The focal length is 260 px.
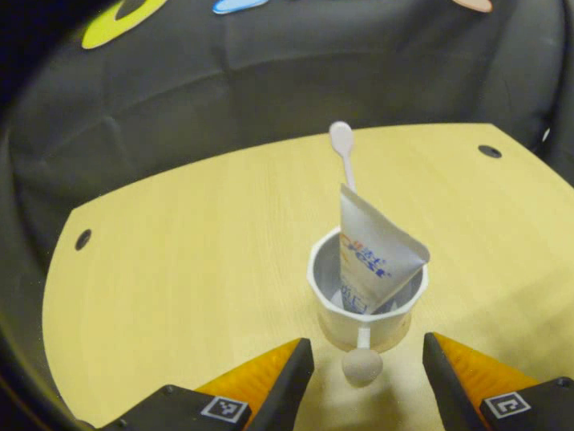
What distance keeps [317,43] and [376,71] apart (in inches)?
5.48

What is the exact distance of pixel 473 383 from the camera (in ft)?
0.19

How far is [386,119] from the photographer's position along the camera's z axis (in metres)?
0.51

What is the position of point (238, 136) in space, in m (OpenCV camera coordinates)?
(-0.113, -0.192, 0.533)

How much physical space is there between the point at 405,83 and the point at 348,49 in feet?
0.50

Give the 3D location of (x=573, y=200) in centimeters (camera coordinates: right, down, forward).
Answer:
(50.8, -4.9, 24.2)

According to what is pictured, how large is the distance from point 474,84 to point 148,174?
2.689 feet

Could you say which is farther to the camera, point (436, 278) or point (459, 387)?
point (436, 278)

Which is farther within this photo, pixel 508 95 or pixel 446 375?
pixel 508 95

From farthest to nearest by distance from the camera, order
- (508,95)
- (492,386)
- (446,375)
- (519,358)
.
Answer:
(508,95)
(519,358)
(446,375)
(492,386)

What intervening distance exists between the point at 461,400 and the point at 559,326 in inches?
10.55

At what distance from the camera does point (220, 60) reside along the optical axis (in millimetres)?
403

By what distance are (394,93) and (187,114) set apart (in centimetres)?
43.9

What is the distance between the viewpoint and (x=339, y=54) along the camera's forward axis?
40.4 cm

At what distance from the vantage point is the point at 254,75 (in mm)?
434

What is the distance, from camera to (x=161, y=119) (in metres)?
0.48

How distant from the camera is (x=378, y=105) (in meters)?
0.48

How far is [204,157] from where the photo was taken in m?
0.56

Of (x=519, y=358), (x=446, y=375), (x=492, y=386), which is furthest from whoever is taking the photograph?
(x=519, y=358)

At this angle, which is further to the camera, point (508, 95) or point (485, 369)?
point (508, 95)

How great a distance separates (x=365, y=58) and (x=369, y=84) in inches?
2.71

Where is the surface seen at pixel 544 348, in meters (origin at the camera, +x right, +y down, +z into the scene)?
(0.261, 0.163, 0.128)

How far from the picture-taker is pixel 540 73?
27.3 centimetres
